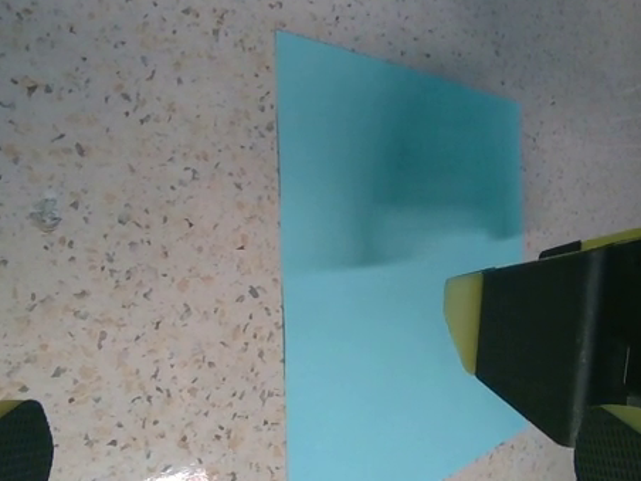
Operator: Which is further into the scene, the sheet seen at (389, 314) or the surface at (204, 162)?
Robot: the sheet seen at (389, 314)
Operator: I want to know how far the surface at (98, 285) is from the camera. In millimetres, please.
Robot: 150 millimetres
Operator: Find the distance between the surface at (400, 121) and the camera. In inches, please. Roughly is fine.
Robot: 10 inches
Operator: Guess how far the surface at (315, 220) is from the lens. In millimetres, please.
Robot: 211 millimetres
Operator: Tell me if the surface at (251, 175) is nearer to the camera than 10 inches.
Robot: yes
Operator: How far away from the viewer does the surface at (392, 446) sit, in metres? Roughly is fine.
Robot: 0.25 metres
